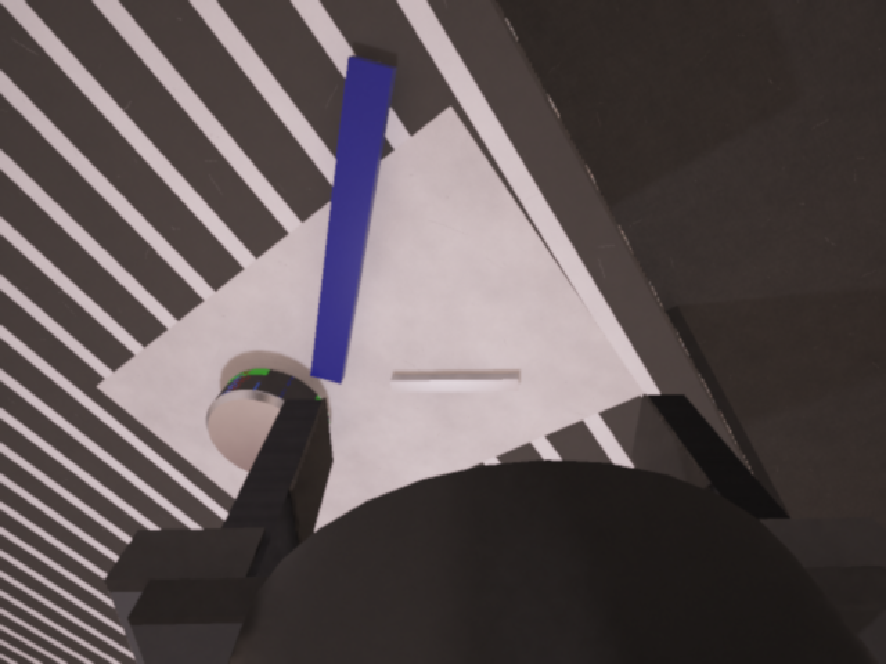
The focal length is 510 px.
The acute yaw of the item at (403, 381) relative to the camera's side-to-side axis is 6°.
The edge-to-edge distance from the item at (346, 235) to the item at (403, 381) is 34 mm.
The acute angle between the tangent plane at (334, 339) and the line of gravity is 90°.
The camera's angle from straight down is 33°.
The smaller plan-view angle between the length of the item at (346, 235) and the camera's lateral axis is 76°.
